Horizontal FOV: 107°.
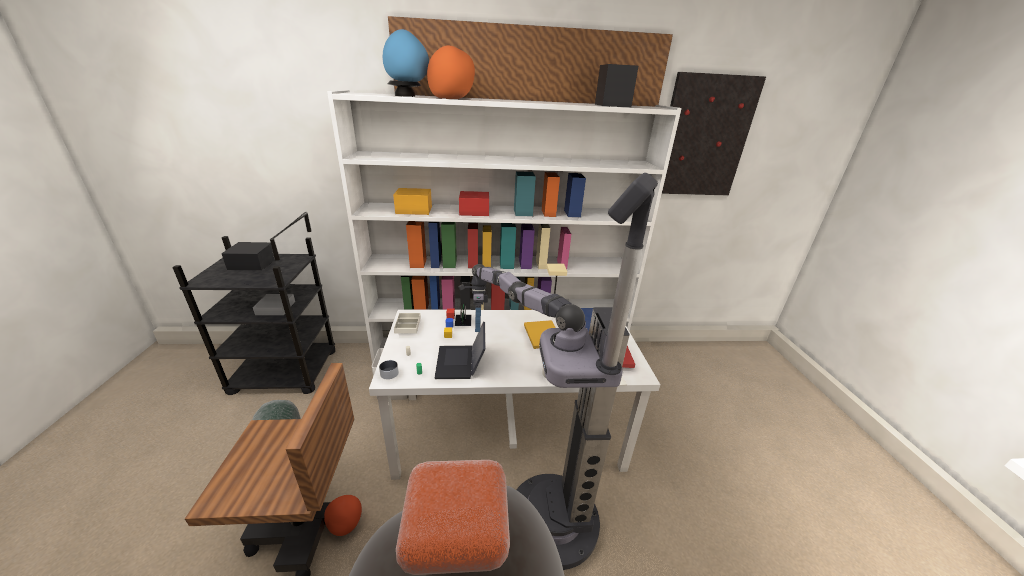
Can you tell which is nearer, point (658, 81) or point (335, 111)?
point (335, 111)

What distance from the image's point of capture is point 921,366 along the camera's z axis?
7.930 ft

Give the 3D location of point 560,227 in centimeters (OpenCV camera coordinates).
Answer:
(37.1, -46.3, 291.4)

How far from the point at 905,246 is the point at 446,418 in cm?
326.3

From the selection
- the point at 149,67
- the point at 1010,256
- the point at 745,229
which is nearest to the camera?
the point at 1010,256

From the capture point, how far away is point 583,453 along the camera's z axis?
5.341ft

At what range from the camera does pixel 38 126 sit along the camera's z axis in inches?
91.82

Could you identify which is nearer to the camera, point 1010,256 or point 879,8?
point 1010,256

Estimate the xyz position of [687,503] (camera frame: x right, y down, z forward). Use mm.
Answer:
(989, 1215, 2145)

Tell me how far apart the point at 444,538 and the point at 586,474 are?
0.798 metres

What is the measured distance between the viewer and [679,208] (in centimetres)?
298.6

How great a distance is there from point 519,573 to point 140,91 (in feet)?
11.097

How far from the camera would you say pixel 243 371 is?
9.251ft

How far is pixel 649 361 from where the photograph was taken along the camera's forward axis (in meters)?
3.246

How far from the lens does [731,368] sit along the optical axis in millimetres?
3213

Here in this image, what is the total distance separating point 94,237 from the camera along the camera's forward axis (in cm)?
267.5

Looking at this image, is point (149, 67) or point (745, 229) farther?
point (745, 229)

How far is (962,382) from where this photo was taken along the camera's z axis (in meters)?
2.211

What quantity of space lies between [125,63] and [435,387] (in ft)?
8.941

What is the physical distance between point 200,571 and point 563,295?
2.673 metres

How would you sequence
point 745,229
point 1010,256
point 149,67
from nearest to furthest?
point 1010,256
point 149,67
point 745,229

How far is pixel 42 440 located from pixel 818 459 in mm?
4828

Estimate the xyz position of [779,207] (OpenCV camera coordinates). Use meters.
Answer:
(2.137, -0.643, 3.041)
